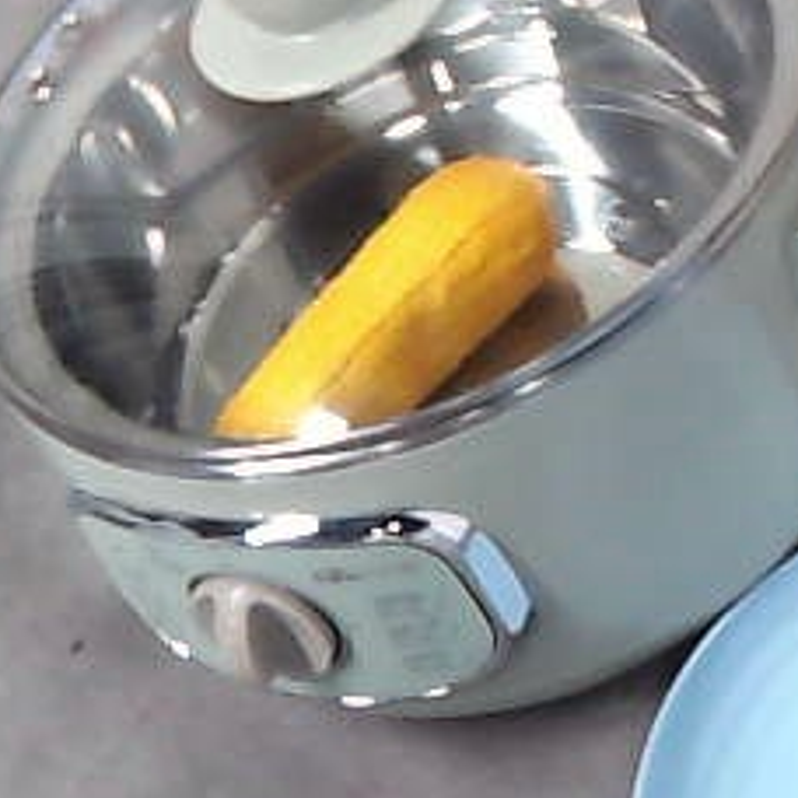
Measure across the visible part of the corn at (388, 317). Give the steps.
Physical size: about 4.1 cm
Edge pixels: (341, 270), (445, 374)
Size in pixels = sqrt((445 - 341)^2 + (374 - 270)^2) = 147 px
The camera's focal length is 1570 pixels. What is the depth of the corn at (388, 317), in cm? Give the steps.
Depth = focal length * physical size / size in pixels = 1570 * 4.1 / 147 = 43.8 cm
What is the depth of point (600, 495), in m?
0.368
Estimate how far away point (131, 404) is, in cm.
45.2
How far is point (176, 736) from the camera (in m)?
0.493
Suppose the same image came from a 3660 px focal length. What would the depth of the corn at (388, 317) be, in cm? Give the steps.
Depth = focal length * physical size / size in pixels = 3660 * 4.1 / 147 = 102.1 cm
